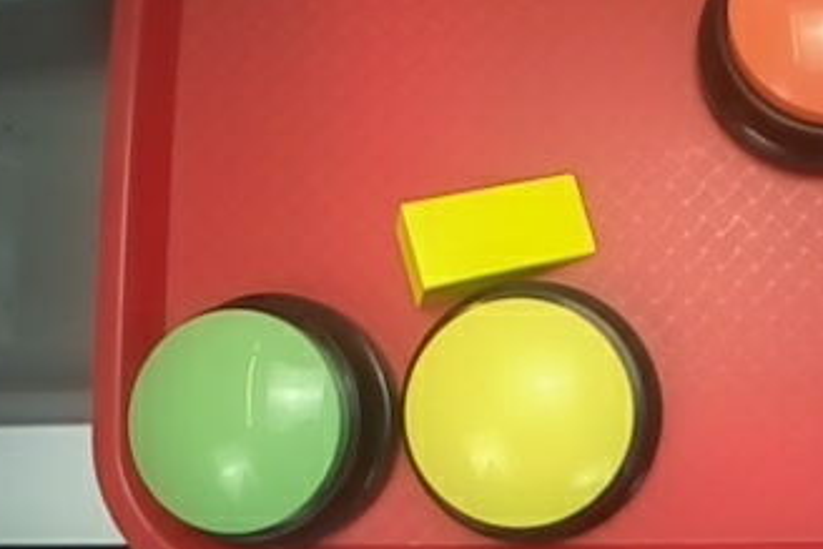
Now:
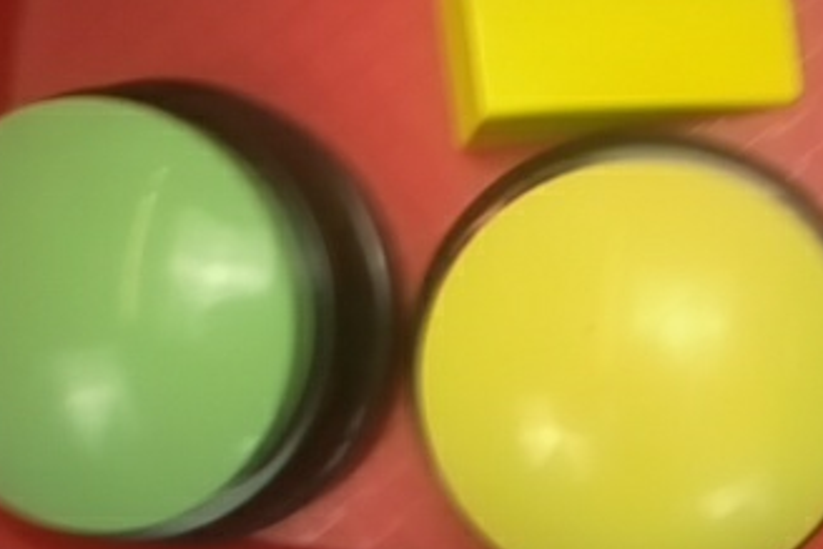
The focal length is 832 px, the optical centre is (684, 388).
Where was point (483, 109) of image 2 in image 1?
[423, 286]
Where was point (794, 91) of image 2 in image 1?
[591, 248]
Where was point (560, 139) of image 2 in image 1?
[468, 293]
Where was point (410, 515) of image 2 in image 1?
[413, 516]
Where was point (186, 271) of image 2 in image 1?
[277, 395]
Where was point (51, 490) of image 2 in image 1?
[219, 513]
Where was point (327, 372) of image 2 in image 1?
[358, 434]
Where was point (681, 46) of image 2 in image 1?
[522, 238]
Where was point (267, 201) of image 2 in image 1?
[318, 350]
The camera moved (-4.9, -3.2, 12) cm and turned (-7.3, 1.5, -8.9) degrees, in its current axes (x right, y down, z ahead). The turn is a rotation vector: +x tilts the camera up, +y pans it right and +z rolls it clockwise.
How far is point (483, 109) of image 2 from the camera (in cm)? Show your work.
Same point in image 1: (423, 286)
Lens distortion: small
With the camera's turn undone = (423, 286) rotated by (7.3, -1.5, 8.9) degrees = (419, 132)
Parallax in x = 419 - 483 = -64 px
Pixels from centre = 419 - 684 = -265 px
Depth = (focal length · move right - pixels from centre · move ahead) / parallax = (832 · (-4.9) - (-265) · 12) / (-64) = (-4076.8 - (-3180)) / (-64) = -896.8 / (-64) = 14.0 cm
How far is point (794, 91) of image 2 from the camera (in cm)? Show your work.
Same point in image 1: (591, 248)
Lens distortion: small
With the camera's turn undone = (591, 248) rotated by (7.3, -1.5, 8.9) degrees = (598, 121)
Parallax in x = 598 - 794 = -196 px
Pixels from centre = 598 - 684 = -86 px
Depth = (focal length · move right - pixels from centre · move ahead) / parallax = (832 · (-4.9) - (-86) · 12) / (-196) = (-4076.8 - (-1032)) / (-196) = -3044.8 / (-196) = 15.5 cm
